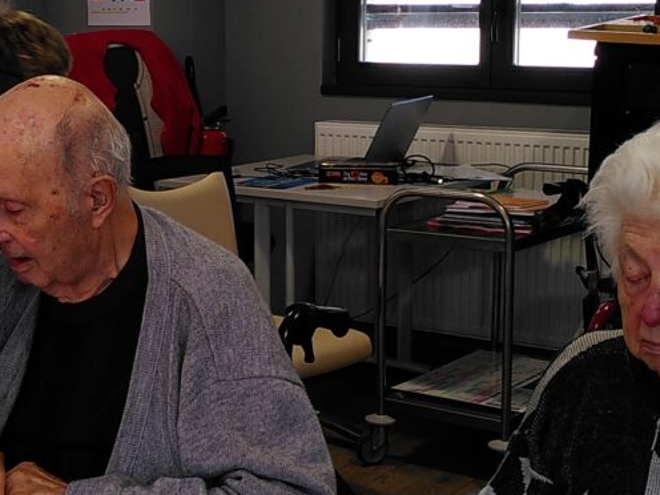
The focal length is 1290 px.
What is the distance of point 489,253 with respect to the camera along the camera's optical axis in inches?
194

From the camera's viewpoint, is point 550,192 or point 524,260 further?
point 524,260

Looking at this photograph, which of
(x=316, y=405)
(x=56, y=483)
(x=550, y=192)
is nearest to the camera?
(x=56, y=483)

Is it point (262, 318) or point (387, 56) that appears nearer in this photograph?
point (262, 318)

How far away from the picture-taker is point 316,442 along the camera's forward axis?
1671 mm

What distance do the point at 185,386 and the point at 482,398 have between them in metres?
2.32

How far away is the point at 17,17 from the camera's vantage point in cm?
264

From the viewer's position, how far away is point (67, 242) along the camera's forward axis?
166 cm

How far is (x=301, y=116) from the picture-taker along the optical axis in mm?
5265

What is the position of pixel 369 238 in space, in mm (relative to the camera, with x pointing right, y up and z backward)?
(153, 34, -5207)

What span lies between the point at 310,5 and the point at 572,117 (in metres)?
1.14

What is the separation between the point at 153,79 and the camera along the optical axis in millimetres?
4502

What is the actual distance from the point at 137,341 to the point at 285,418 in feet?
0.74

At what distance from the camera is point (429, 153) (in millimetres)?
4878

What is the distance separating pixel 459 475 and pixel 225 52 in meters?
2.21

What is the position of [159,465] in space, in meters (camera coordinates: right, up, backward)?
(-0.22, -0.29, -1.68)

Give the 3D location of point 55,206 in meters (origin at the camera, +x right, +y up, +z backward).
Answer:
(-0.35, 0.05, -1.64)

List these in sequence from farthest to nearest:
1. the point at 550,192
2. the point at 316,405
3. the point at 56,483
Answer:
the point at 316,405 > the point at 550,192 > the point at 56,483

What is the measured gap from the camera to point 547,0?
4.81m

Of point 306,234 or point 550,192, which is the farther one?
point 306,234

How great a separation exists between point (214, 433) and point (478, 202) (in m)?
2.38

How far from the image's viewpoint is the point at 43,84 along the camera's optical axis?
1.66 meters

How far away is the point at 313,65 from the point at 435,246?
88cm
